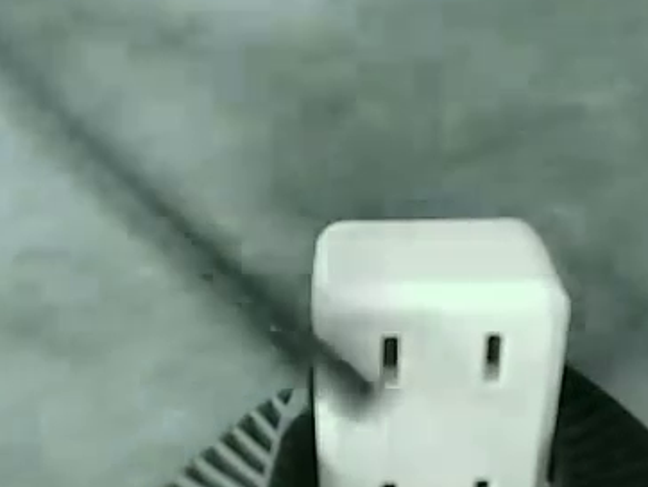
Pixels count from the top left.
Query: Distance, the spot at pixel (x=124, y=11) to the spot at pixel (x=403, y=409)? (in centimeters)
Result: 6.1
Query: what depth is the spot at pixel (x=124, y=11) at
(in centimeters)
Result: 10.7
Query: How far away from the viewer does the spot at pixel (x=251, y=301) sit? (in centimeters)
Result: 11.9
Query: I'm checking: the spot at pixel (x=494, y=441) further than 6 cm from the camera? True or false?
Result: true
Query: Depth reading at the spot at pixel (x=11, y=133)? (in centimeters)
Result: 11.1
Query: how far away is the spot at pixel (x=586, y=380) from the camera in this shot
(in centimeters)
Result: 11.1
